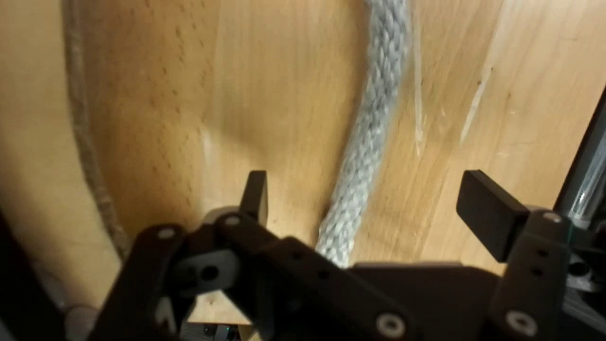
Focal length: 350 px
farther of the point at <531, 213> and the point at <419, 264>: The point at <531, 213>
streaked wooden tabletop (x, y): <284, 118>
